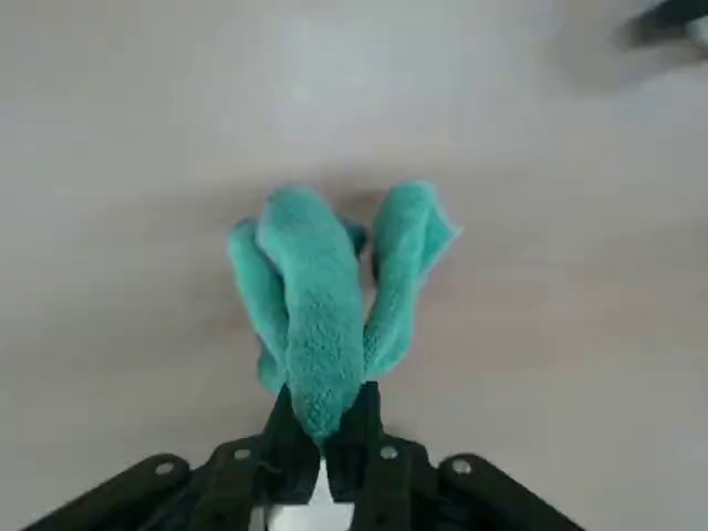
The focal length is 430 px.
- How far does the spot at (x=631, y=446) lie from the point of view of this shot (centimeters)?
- Estimated at 40.5 cm.
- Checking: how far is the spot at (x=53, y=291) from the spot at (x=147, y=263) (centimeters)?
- Estimated: 7.7 cm.
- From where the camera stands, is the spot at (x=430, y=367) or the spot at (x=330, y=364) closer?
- The spot at (x=330, y=364) is the nearer one.
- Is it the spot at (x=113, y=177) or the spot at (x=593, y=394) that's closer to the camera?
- The spot at (x=113, y=177).
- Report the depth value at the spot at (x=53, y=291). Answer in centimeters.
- The spot at (x=53, y=291) sits about 32.4 cm away.
